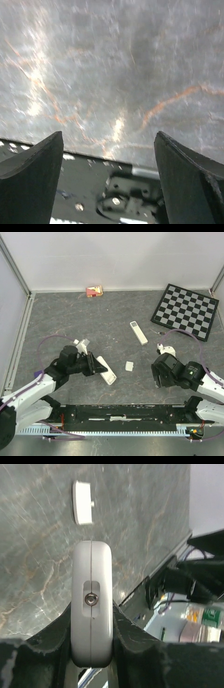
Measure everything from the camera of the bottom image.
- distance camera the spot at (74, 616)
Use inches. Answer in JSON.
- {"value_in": 3.1}
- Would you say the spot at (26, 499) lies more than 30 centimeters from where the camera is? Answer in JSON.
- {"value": false}
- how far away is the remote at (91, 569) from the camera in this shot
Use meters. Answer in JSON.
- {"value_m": 0.085}
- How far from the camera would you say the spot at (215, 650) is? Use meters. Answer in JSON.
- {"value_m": 0.034}
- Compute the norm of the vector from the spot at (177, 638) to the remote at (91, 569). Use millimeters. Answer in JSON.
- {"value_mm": 781}
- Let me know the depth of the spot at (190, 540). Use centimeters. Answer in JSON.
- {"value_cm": 37.7}
